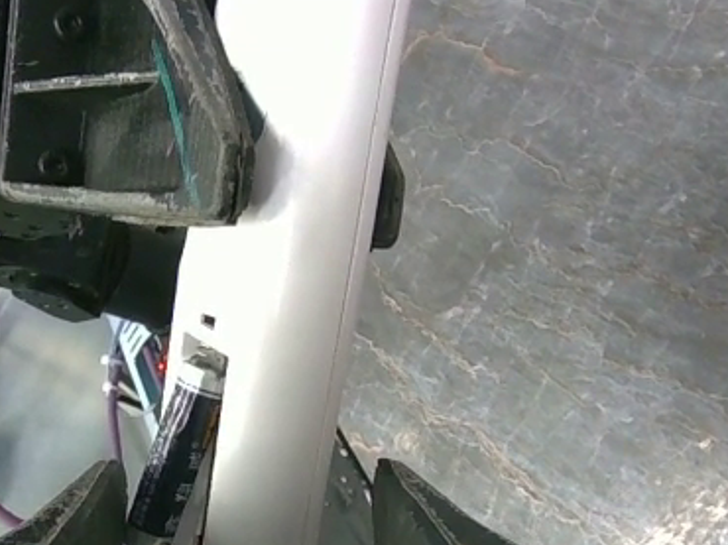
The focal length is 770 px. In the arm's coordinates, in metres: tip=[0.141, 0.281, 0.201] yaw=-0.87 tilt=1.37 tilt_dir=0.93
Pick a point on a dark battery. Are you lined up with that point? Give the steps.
Dark battery: at (176, 457)
Spot straight below the gripper: (246, 473)
Gap right in the image ≈ -0.004 m
Gap up in the image ≈ 0.000 m
Image right, in the arm's axes = (cos(yaw), sin(yaw)) = (cos(-0.87), sin(-0.87)) = (0.645, -0.764)
Image up, in the arm's axes = (-sin(yaw), cos(yaw)) = (0.764, 0.645)
Move = gap right × image right + gap up × image up = -0.004 × (0.645, -0.764) + 0.000 × (0.764, 0.645) = (-0.003, 0.003) m
New position = tip + move = (0.141, 0.281) + (-0.003, 0.003) = (0.138, 0.284) m
Length of the move = √((-0.003)² + 0.003²) = 0.004 m
Lined up (within 0.02 m)? 0.004 < 0.02, so yes
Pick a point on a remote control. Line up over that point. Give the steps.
Remote control: at (303, 201)
Spot straight below the gripper: (246, 473)
Gap right in the image ≈ 0.042 m
Gap up in the image ≈ 0.028 m
Image right, in the arm's axes = (cos(yaw), sin(yaw)) = (cos(-0.87), sin(-0.87)) = (0.645, -0.764)
Image up, in the arm's axes = (-sin(yaw), cos(yaw)) = (0.764, 0.645)
Move = gap right × image right + gap up × image up = 0.042 × (0.645, -0.764) + 0.028 × (0.764, 0.645) = (0.048, -0.014) m
New position = tip + move = (0.141, 0.281) + (0.048, -0.014) = (0.189, 0.267) m
Length of the move = √(0.048² + (-0.014)²) = 0.050 m
Lined up before the move (within 0.02 m)? 0.050 ≥ 0.02, so no
